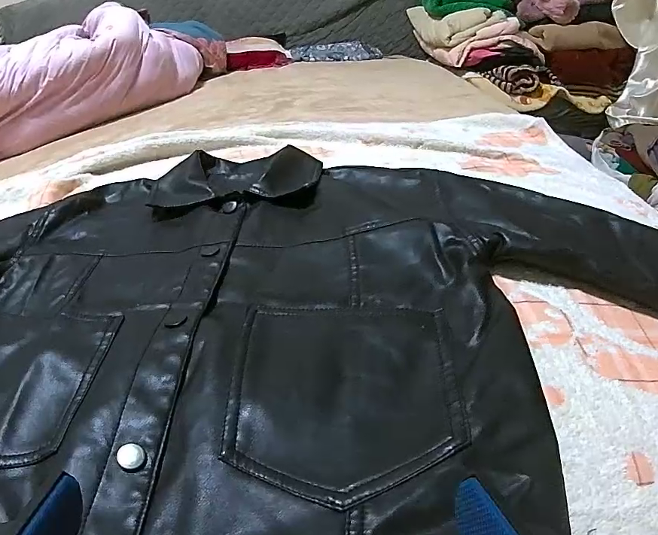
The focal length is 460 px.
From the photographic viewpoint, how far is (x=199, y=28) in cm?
152.0

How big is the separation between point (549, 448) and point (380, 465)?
0.301 ft

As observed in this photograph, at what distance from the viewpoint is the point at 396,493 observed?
7.78 inches

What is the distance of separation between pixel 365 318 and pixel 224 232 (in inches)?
7.63

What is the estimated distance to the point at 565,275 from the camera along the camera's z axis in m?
0.355

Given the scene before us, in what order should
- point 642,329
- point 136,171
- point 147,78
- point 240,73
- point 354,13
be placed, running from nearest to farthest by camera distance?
point 642,329
point 136,171
point 147,78
point 240,73
point 354,13

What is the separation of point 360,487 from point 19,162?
3.451 ft

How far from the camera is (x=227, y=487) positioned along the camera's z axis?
0.205 metres

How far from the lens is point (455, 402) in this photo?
24.2 centimetres

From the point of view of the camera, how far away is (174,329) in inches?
12.14

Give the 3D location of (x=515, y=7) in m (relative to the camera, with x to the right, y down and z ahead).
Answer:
(0.766, -1.068, 1.537)

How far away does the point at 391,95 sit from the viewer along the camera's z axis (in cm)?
107.9

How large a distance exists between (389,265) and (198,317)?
154 millimetres

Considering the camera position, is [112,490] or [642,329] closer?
[112,490]

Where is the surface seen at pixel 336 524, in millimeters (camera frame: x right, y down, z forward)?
(6, 115, 187)

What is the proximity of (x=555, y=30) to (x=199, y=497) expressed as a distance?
191.5 centimetres

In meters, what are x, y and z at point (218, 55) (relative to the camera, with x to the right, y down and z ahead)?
(-0.379, -0.808, 1.565)

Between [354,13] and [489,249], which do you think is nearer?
[489,249]

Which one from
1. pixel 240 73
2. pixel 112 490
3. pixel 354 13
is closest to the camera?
pixel 112 490

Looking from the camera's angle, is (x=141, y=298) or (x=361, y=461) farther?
(x=141, y=298)

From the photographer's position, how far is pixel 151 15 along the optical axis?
1.883m

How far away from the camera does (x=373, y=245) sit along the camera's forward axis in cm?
39.4

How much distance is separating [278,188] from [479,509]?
42.8cm
